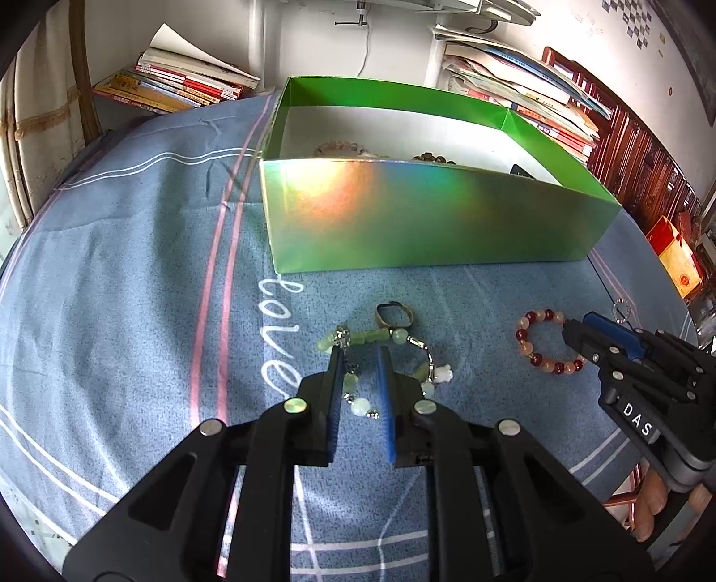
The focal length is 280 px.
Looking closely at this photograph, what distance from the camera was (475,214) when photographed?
5.45 inches

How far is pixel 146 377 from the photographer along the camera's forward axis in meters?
0.107

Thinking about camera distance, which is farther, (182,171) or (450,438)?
(182,171)

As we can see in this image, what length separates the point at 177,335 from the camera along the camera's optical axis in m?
0.124

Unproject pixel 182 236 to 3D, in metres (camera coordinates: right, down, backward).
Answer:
(-0.127, -0.035, -0.168)

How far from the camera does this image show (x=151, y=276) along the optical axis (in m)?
0.144

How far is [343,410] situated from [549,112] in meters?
0.522

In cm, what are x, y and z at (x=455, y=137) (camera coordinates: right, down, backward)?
(12.3, -18.3, -29.3)

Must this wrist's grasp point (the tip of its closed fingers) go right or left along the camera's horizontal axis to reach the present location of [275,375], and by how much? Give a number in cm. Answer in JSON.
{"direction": "left", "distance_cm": 3.9}

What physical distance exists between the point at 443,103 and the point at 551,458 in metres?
0.332

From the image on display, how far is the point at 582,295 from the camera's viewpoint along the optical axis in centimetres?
17.8

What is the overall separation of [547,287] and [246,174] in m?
0.271

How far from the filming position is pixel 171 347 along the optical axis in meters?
0.119

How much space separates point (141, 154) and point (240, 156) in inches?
6.69

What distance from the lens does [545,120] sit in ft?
1.074

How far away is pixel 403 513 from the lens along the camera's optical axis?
0.285 ft

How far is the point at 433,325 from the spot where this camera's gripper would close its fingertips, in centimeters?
4.7

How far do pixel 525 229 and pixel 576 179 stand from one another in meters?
0.133

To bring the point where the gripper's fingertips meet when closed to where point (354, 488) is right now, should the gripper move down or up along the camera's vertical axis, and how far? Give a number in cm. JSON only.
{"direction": "down", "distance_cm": 5.2}

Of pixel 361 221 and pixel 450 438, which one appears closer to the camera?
pixel 450 438

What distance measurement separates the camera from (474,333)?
147 mm

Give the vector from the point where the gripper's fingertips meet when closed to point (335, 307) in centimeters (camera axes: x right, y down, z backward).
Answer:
(-1.2, -2.2, -1.9)

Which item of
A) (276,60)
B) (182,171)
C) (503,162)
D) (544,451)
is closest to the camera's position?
(544,451)

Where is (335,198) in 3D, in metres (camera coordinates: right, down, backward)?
(-0.010, -0.038, -0.119)

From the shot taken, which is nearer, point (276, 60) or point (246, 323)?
point (246, 323)

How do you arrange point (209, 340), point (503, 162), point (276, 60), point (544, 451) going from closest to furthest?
1. point (544, 451)
2. point (209, 340)
3. point (503, 162)
4. point (276, 60)

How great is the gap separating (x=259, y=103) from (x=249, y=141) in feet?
0.466
